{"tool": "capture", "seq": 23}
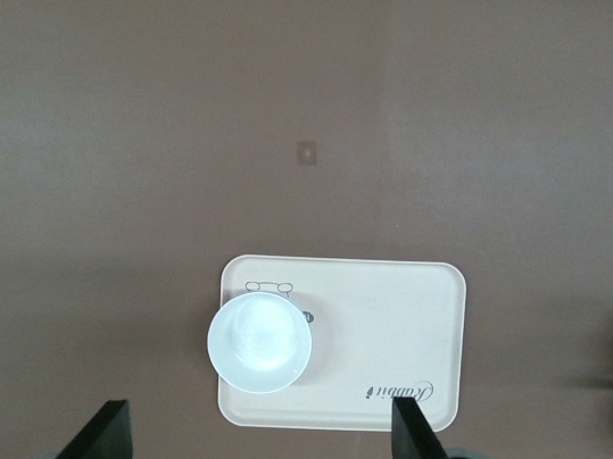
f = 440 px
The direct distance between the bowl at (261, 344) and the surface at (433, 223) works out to twenty-six centimetres.
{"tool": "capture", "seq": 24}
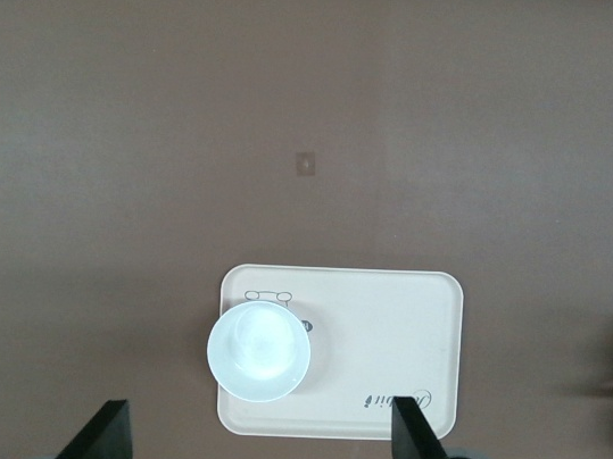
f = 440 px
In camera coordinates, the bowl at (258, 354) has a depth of fifty-four centimetres.
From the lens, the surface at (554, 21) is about fifty-seven centimetres away.
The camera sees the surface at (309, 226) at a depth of fifty-six centimetres.
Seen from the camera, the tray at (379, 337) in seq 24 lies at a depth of fifty-seven centimetres.
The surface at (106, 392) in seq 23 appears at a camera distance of fifty-six centimetres.
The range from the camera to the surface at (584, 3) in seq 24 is fifty-seven centimetres.
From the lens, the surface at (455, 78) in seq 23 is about fifty-five centimetres away.
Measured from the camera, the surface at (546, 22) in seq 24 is fifty-seven centimetres away.
